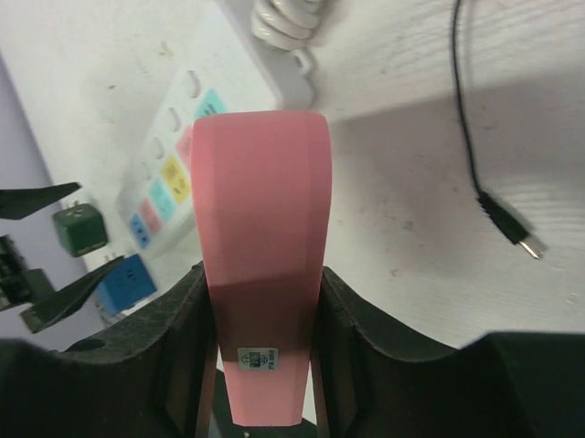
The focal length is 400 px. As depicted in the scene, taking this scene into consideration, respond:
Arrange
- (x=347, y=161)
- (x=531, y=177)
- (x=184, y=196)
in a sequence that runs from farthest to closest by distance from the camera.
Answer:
(x=184, y=196) → (x=347, y=161) → (x=531, y=177)

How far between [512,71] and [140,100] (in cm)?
32.4

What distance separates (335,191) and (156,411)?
0.645 ft

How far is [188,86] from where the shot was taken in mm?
261

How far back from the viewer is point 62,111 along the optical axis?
0.541 meters

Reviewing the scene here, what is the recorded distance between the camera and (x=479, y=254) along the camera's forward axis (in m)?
0.199

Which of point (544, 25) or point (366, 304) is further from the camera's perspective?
point (544, 25)

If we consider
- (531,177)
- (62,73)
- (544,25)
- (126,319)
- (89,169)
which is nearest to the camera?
(126,319)

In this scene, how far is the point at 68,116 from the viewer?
1.744ft

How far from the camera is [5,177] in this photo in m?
0.676

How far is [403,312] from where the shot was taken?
245 millimetres

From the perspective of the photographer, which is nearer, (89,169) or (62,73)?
(62,73)

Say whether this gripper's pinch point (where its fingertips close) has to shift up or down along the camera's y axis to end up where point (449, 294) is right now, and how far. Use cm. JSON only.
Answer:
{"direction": "down", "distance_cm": 2.3}

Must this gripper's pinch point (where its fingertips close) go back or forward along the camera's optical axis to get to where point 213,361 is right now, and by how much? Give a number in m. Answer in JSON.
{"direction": "back", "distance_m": 0.028}

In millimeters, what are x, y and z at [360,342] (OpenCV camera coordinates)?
(12, 23, 74)

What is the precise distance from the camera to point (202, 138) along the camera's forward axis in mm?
93

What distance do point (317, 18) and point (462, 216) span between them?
0.411ft

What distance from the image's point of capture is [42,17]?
469 mm

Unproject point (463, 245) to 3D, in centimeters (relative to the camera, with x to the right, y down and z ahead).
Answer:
(8.6, 1.3, 20.3)

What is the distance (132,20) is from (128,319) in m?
0.335

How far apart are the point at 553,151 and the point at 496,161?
2.1 centimetres

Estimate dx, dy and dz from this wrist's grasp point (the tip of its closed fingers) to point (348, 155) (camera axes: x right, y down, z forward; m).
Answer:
(0.043, -0.055, 0.082)

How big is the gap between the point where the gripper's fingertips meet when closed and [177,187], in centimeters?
19.8

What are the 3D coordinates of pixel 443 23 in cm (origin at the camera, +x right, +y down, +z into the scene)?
(6.4, -8.4, 17.1)

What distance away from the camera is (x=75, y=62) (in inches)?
17.73

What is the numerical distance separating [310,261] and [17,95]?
2.608 feet

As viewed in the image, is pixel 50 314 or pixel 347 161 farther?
pixel 50 314
